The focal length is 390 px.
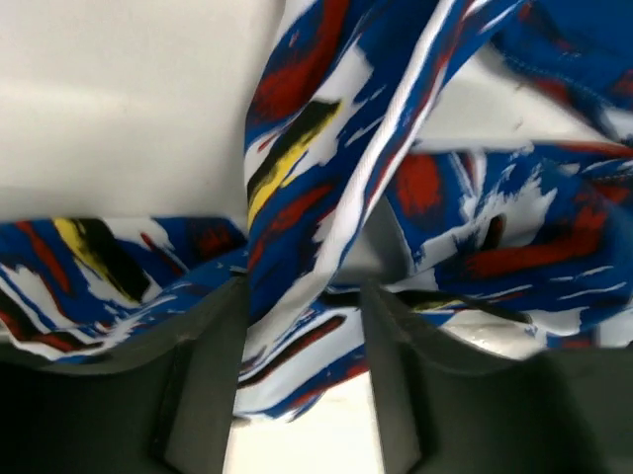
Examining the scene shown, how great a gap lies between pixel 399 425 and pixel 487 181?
0.578ft

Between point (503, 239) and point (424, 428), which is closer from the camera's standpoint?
point (424, 428)

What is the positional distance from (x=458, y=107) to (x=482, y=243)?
9.3 centimetres

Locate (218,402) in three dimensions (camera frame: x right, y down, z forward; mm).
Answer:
(-27, 42, 102)

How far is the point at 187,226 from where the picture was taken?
0.850 ft

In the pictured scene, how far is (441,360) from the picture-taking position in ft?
0.225

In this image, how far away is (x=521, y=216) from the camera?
231mm

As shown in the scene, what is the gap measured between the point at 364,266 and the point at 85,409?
25.8 cm

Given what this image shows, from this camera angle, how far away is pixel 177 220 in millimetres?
257

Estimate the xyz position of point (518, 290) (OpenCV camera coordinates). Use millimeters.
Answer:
(121, 29, 233)

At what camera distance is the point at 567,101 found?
26.9cm

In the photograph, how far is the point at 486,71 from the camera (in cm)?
25.1

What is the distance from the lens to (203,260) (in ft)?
0.875

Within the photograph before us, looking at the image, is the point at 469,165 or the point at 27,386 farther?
the point at 469,165

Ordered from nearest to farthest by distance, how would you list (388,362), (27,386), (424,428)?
1. (27,386)
2. (424,428)
3. (388,362)

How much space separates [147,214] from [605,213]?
27.6 centimetres

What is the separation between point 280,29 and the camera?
0.214 meters

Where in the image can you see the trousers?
[316,197]
